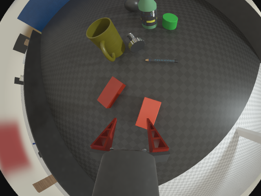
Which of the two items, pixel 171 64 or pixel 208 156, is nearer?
pixel 171 64

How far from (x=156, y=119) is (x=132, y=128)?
71mm

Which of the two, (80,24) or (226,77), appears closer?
(226,77)

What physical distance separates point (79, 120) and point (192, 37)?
482 mm

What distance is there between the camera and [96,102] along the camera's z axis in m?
0.28

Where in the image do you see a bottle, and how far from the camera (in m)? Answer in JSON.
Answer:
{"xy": [147, 10], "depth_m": 0.174}

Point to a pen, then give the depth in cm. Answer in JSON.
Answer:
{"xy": [162, 60], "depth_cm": 23.3}

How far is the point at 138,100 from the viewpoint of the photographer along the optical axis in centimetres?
25.3

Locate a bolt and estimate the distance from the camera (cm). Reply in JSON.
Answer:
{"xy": [135, 43], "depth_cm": 21.9}

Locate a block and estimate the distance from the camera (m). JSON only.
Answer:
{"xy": [148, 112], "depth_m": 0.190}

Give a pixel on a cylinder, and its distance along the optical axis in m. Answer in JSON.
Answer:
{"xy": [169, 21], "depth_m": 0.201}

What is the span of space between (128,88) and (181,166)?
295mm

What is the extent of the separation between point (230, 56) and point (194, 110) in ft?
0.86

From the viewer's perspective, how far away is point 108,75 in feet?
0.91

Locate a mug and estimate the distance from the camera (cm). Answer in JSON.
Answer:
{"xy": [106, 37], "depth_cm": 17.9}

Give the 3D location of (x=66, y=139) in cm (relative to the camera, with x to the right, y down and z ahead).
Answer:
(-27.6, 17.8, 31.7)

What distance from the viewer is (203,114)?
206 mm

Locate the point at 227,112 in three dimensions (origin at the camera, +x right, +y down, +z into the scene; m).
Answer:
(0.303, 0.048, 0.181)

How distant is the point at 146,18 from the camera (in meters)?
0.21

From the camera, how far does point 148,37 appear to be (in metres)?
0.25

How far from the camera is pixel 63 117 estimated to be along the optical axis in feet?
1.06

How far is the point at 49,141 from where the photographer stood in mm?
277

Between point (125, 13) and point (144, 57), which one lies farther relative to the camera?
point (125, 13)
